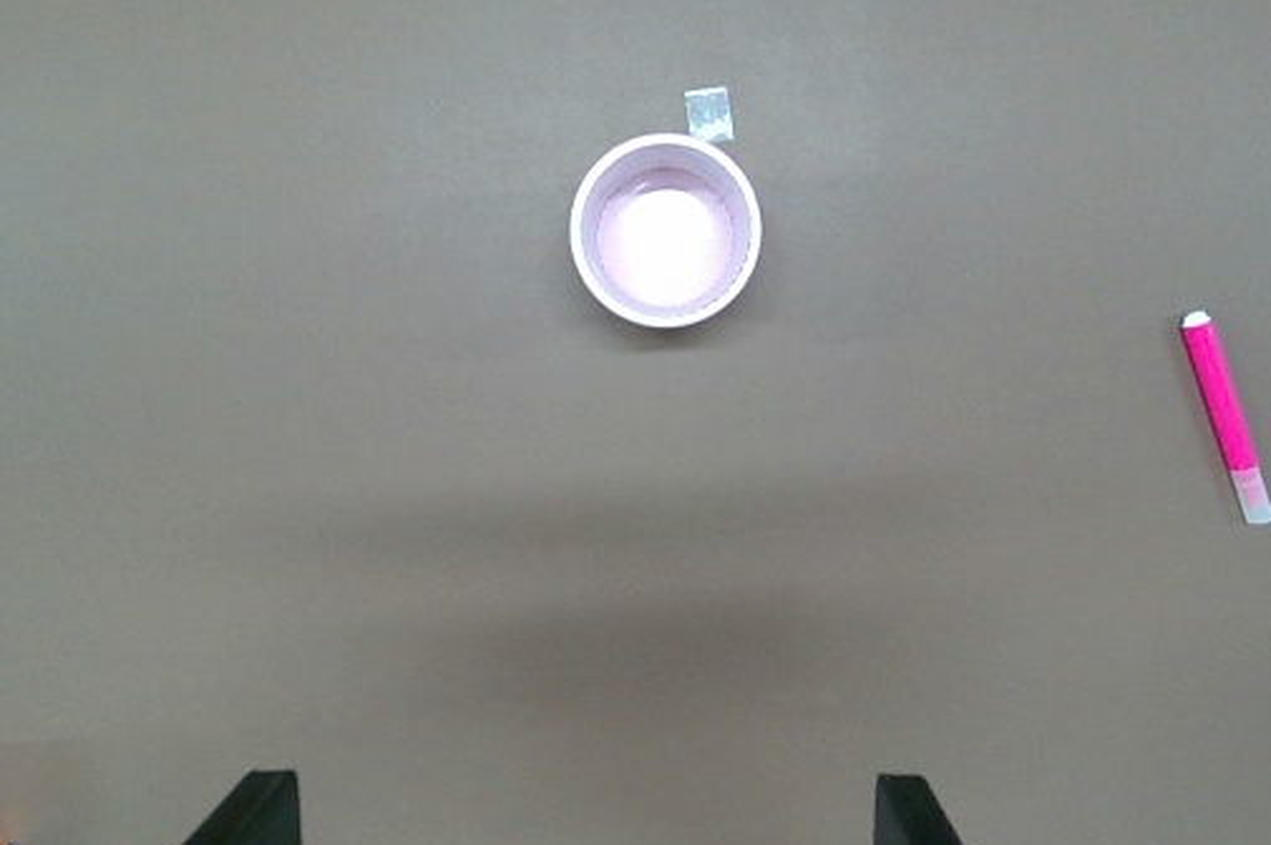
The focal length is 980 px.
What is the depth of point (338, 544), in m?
0.580
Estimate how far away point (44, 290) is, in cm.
55.9
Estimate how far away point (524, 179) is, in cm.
54.9
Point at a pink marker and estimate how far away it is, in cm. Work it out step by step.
Location: (1206, 353)
Opposite edges: (1193, 312), (1264, 524)
Apparent span = sqrt((1264 - 1193)^2 + (524 - 312)^2) = 224 px
Real span: about 13.6 cm
Distance = focal length * real span / apparent span = 980 * 13.6 / 224 = 59.5 cm
